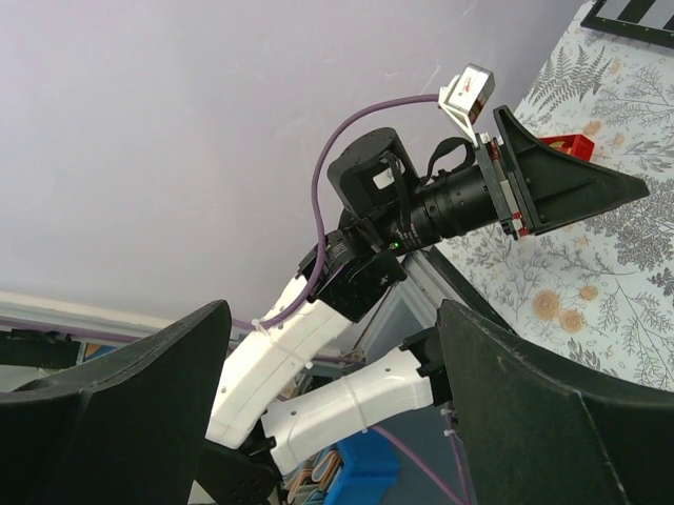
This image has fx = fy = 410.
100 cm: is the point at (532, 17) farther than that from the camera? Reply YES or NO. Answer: NO.
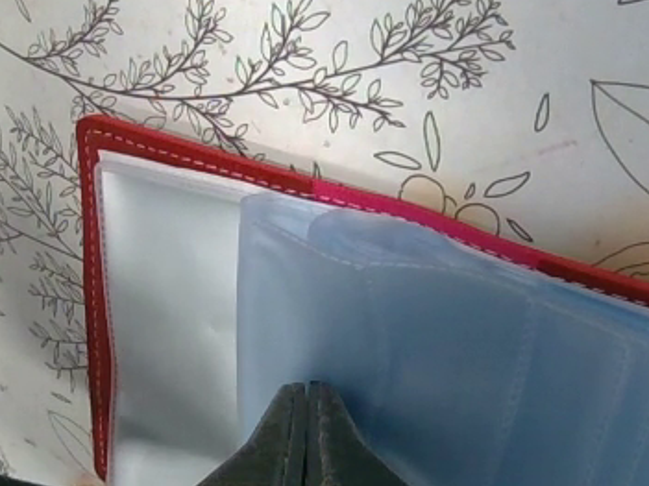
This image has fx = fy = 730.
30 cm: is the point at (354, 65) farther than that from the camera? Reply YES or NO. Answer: NO.
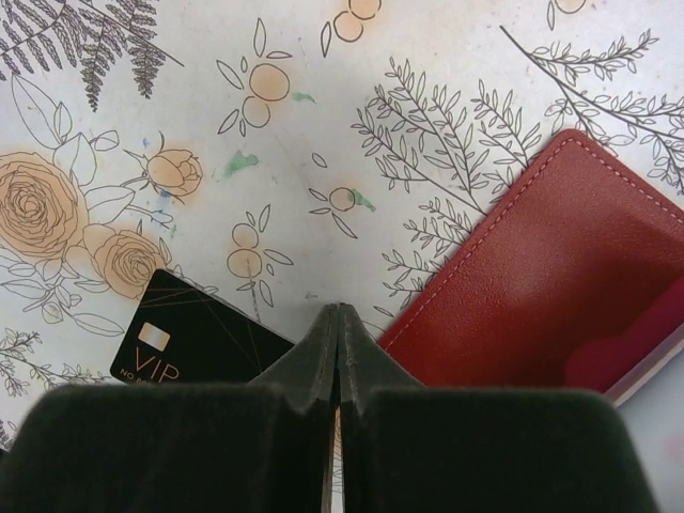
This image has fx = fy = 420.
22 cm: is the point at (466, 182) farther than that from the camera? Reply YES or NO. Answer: NO.
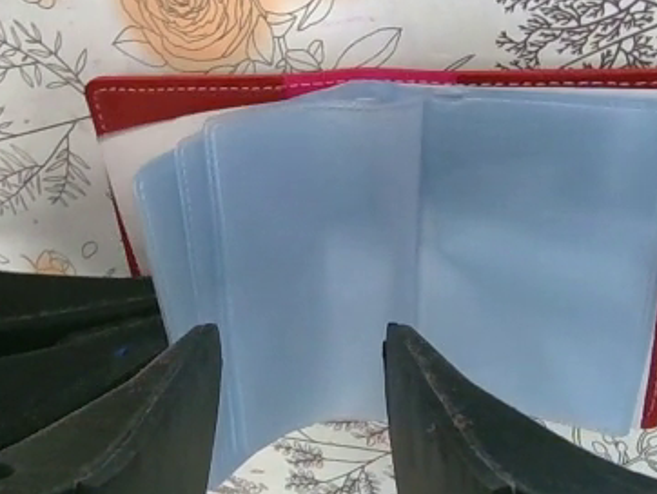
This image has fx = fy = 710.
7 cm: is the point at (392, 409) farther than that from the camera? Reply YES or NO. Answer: YES.
